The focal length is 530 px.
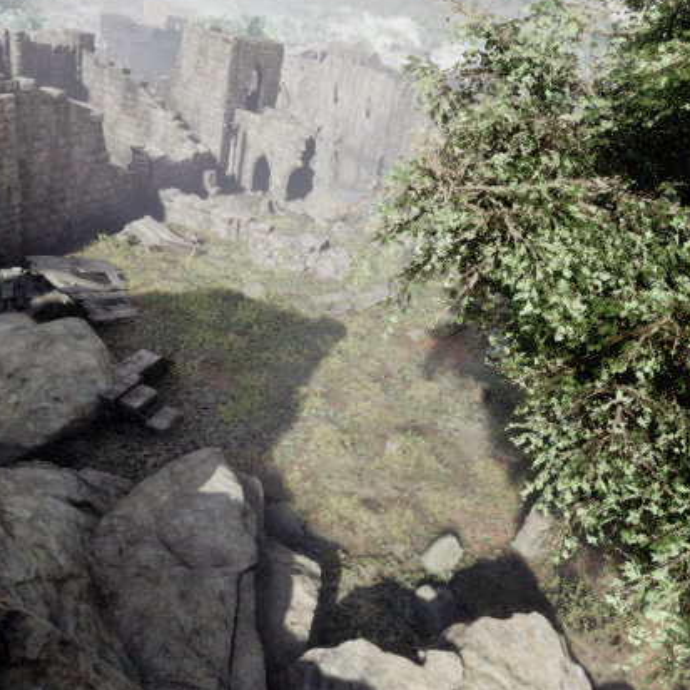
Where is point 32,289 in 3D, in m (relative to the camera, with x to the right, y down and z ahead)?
(-11.13, -2.06, 19.26)

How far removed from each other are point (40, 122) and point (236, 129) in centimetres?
1594

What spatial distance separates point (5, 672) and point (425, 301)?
812 inches

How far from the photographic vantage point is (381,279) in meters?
26.1

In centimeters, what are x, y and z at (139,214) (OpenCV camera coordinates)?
(-1112, -717, 2862)

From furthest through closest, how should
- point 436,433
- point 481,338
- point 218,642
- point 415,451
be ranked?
point 481,338 > point 436,433 > point 415,451 > point 218,642

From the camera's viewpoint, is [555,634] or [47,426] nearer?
[555,634]

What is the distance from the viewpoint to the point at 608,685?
10730 millimetres

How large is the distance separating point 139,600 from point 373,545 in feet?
17.7

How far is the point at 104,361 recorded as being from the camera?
50.1 ft

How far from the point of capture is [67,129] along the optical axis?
2197cm

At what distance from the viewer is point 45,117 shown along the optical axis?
20.8m

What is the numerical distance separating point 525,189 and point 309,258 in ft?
67.2

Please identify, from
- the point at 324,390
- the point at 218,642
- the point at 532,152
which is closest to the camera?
the point at 532,152

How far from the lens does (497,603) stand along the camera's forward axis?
11812 millimetres

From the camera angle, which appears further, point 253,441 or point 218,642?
point 253,441

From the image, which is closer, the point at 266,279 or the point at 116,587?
the point at 116,587

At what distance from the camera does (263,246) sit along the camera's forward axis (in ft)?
85.9

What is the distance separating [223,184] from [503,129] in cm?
3247

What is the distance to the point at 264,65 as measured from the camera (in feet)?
119

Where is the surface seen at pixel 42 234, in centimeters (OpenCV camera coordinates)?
(-1308, -487, 2308)

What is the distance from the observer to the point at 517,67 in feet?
25.9

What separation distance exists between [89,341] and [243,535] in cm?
806
